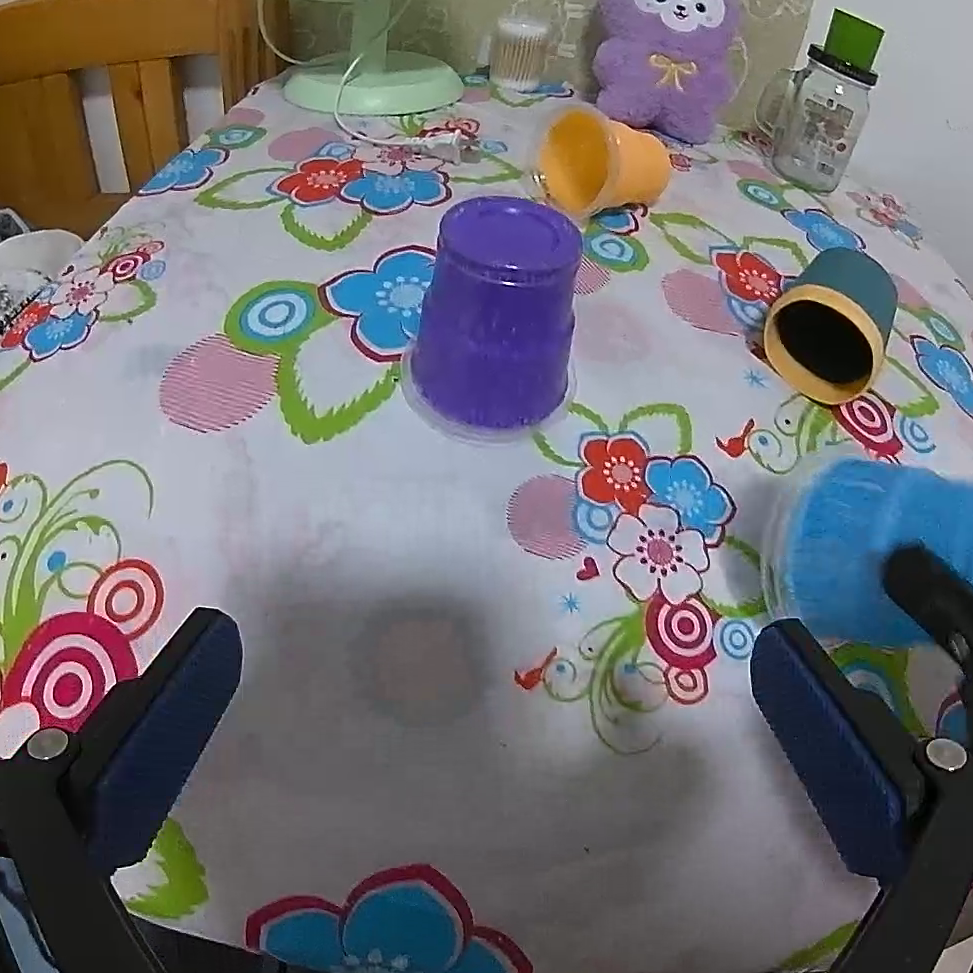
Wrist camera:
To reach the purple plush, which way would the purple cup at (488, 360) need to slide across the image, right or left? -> right
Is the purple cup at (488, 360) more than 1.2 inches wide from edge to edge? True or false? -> true
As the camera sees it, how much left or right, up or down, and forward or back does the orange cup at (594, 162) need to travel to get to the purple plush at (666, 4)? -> 3.8 inches to the right, then 8.9 inches up, then 3.3 inches forward
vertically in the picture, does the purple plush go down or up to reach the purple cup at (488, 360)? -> down
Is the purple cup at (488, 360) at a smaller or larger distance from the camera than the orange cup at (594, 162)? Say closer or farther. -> closer
